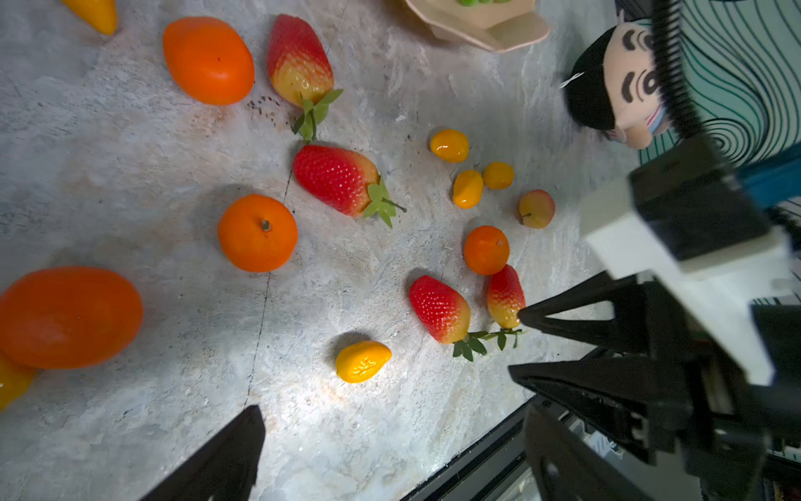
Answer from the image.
Question: If this photo were printed as a transparency, would the black-haired plush doll appear on the right or left when viewed face-down?
Answer: left

Question: Should a gripper that must stay clear of the tangerine @ [257, 228] avoid moving left from the black-haired plush doll, as seen by the camera?
Answer: yes

Question: Stretching a string straight from the camera to each, which of the tangerine @ [257, 228] or the black-haired plush doll needs less string?
Answer: the tangerine

